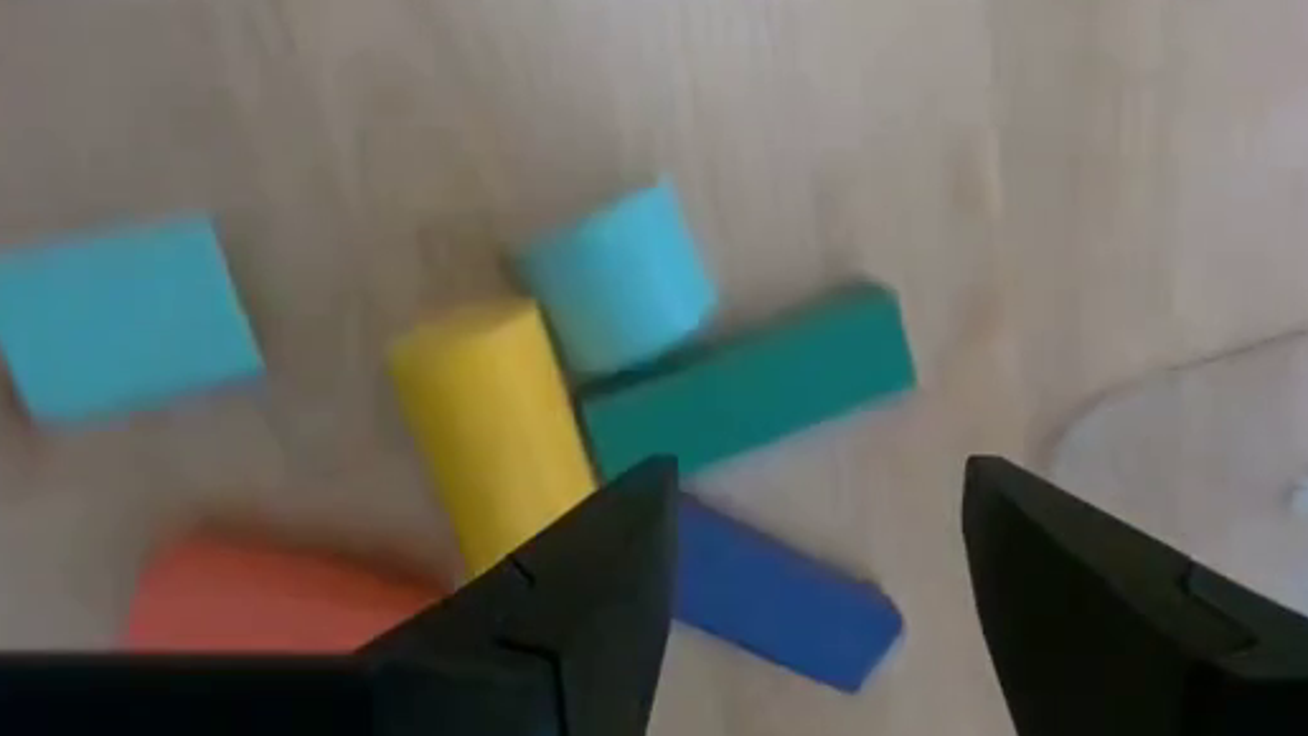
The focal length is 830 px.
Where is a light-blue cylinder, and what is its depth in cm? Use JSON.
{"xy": [618, 272], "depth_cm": 16.1}
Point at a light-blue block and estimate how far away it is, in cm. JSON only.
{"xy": [113, 315], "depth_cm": 13.6}
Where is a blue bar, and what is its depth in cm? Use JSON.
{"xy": [778, 595], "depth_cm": 19.8}
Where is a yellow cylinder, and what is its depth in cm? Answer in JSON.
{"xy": [491, 427], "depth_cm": 15.0}
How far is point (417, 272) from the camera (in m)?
0.165
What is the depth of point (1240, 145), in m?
0.209
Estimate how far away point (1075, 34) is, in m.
0.189
